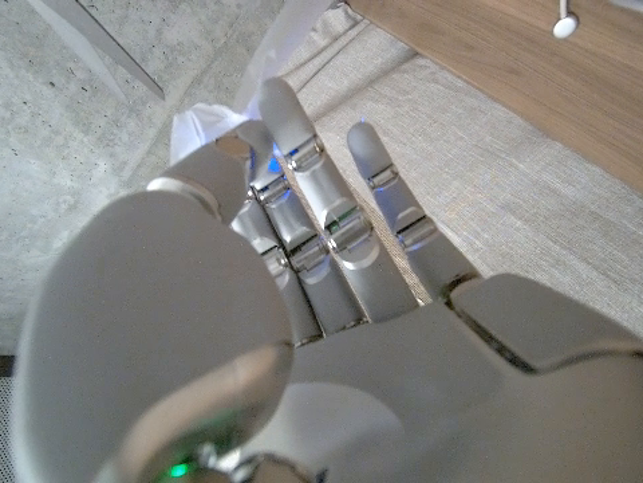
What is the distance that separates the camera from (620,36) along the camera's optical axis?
0.865ft

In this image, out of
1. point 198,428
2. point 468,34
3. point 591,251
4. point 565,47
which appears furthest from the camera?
point 468,34

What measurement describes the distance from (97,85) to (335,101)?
54.9 centimetres

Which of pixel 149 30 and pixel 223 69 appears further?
pixel 223 69

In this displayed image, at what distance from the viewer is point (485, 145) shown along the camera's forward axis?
49.0cm

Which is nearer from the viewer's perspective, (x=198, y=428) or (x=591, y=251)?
(x=198, y=428)

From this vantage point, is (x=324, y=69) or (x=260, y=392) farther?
(x=324, y=69)

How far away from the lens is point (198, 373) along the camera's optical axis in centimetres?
4.2

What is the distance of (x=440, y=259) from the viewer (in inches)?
4.36

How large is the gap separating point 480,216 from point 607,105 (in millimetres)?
180

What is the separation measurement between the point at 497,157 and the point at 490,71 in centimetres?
11.4

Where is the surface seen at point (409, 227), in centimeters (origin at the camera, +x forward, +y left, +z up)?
(12.3, -3.5, 0.5)

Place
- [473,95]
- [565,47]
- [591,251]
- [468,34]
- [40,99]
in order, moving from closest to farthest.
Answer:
[565,47]
[591,251]
[468,34]
[473,95]
[40,99]

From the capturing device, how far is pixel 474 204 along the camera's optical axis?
47.4cm

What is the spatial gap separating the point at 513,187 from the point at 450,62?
230 mm

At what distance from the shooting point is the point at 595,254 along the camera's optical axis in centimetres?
38.0

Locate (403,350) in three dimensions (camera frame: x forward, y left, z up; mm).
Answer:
(65, -18, -22)

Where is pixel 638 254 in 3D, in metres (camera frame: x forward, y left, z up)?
(0.359, -0.369, -0.014)

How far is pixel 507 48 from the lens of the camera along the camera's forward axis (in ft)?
1.279

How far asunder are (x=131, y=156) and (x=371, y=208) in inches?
26.81

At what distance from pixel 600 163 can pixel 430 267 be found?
0.432 metres

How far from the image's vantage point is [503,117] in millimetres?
487

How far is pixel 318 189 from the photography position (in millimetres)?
110
